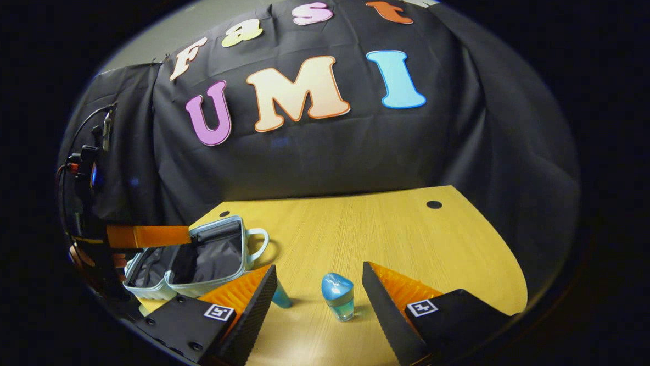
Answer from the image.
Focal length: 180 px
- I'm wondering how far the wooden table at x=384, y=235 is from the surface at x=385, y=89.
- ~0.573 m
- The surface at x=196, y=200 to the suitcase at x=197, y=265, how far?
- ~0.681 m
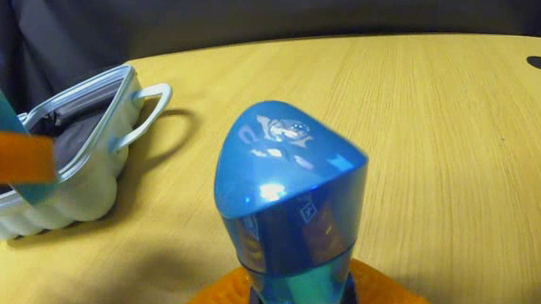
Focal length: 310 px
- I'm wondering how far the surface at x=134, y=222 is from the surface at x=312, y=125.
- ~0.260 m
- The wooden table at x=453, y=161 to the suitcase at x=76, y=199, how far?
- ~0.353 m
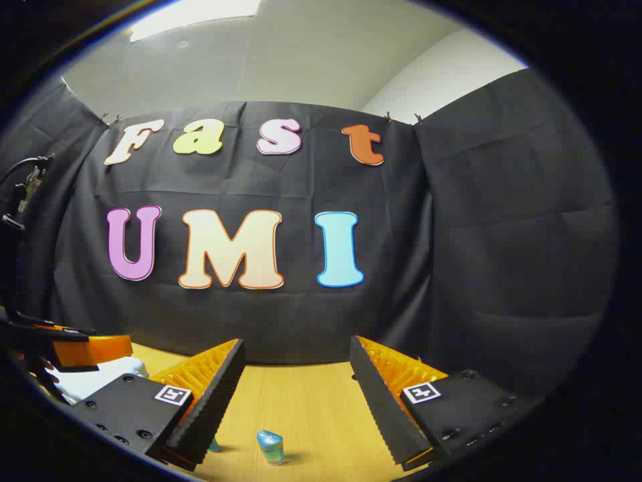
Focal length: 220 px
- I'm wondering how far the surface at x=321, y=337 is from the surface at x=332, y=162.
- ~0.839 m
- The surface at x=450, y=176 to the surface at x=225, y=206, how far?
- ~1.037 m
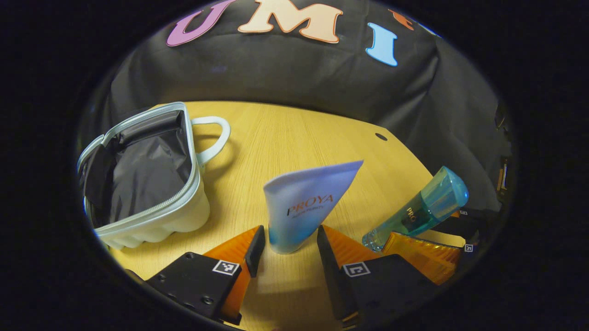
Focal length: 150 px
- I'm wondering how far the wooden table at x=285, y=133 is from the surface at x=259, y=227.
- ~0.252 m
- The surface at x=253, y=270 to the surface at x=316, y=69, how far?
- ~0.550 m
